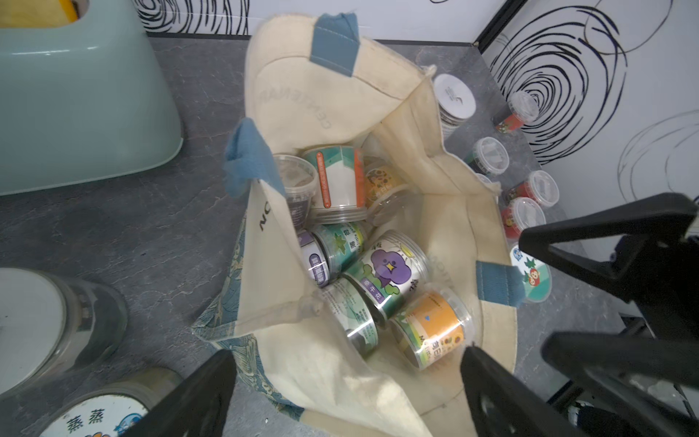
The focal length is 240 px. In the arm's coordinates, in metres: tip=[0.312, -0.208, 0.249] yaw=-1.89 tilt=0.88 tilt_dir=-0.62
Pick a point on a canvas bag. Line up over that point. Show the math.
Canvas bag: at (331, 87)
Going straight down, the gripper lands at: (309, 343)
Offset right in the image ≈ 0.010 m
Offset up in the image ≈ 0.208 m
Image right, in the arm's axes = (cos(yaw), sin(yaw)) = (cos(-1.89), sin(-1.89)) = (-0.314, -0.949)
Image up, in the arm's axes = (-sin(yaw), cos(yaw)) = (0.949, -0.314)
Move = offset right · image right + offset up · image up = 0.010 · (-0.314, -0.949) + 0.208 · (0.949, -0.314) = (0.194, -0.075) m
New position = tip + move = (0.312, -0.208) + (0.194, -0.075) = (0.506, -0.283) m
Distance to move = √(0.194² + (-0.075)²) = 0.208 m
Lined up before the move (within 0.02 m)? 0.208 ≥ 0.02, so no
